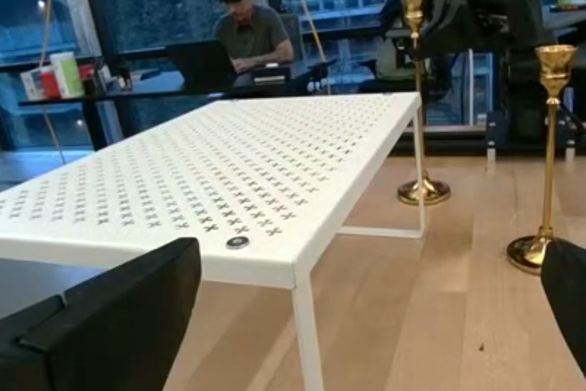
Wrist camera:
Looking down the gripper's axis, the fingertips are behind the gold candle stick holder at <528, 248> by 306 millimetres.
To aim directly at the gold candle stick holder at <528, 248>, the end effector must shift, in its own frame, down.
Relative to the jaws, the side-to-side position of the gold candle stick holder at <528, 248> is 183 millimetres right.
